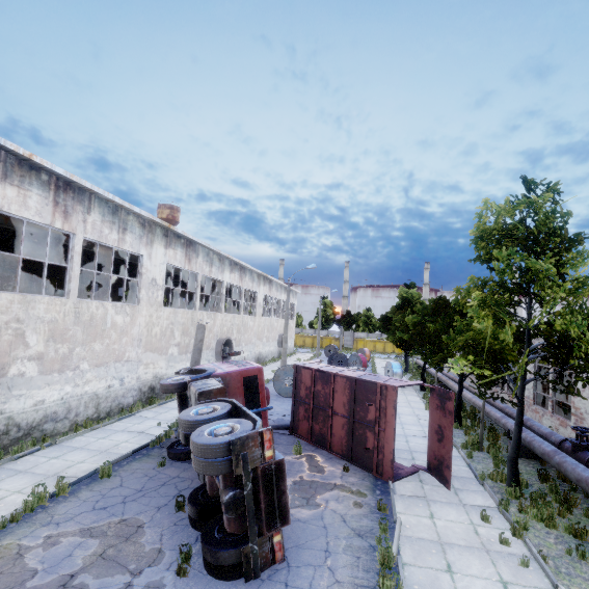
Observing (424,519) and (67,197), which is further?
(67,197)

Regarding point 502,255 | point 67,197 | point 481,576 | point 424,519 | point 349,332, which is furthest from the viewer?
point 349,332

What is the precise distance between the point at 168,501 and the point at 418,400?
1881 cm

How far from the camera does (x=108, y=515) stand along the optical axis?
815 cm

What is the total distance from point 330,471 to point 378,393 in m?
3.15

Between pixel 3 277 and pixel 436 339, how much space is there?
40.2 metres

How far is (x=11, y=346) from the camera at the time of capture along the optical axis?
11591 mm

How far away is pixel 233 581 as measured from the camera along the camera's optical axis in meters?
6.19

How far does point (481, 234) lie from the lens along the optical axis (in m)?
10.7

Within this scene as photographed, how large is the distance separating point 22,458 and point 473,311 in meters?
16.0

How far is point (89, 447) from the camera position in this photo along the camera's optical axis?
12.3 m

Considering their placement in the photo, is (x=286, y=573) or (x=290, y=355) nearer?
(x=286, y=573)

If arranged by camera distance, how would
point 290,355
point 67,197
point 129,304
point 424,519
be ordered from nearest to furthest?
point 424,519 → point 67,197 → point 129,304 → point 290,355

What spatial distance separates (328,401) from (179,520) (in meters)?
6.55

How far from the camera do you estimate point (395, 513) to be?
333 inches

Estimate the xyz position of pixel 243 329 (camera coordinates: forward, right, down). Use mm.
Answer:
(31818, -4753, 3483)

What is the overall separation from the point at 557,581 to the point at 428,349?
1195cm

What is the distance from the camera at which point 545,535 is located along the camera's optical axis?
310 inches

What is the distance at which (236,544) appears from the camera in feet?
20.7

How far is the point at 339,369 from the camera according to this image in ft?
45.2

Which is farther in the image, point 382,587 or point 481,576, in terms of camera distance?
point 481,576

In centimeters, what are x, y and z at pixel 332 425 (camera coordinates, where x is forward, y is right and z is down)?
(1259, 152, 510)

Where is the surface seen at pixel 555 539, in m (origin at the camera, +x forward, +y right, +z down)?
(7.72, 6.51, 6.13)
